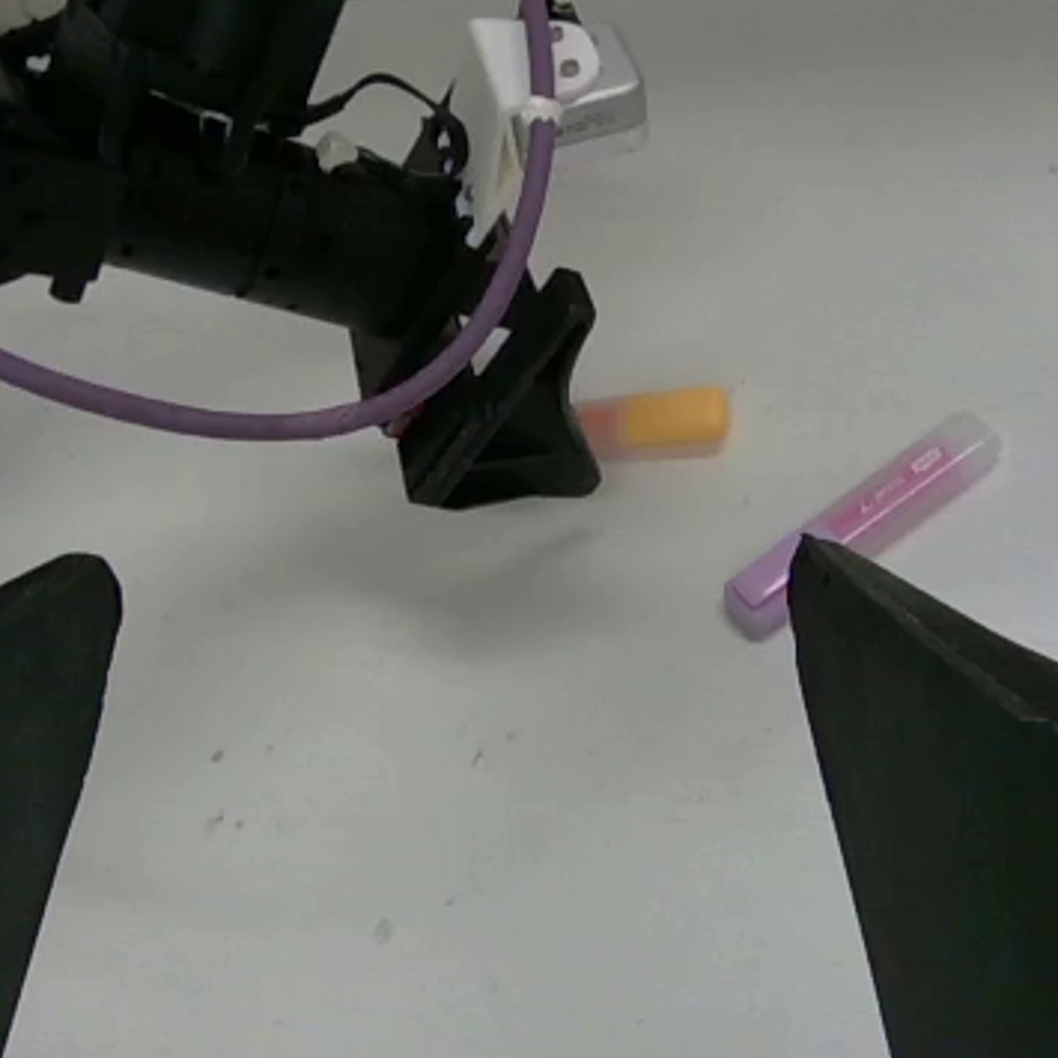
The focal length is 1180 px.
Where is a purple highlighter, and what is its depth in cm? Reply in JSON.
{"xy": [952, 457], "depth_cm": 43.7}
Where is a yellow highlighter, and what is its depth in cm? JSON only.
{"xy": [654, 424], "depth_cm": 48.5}
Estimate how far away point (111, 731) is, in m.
0.514
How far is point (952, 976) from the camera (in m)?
0.098
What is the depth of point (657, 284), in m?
0.546
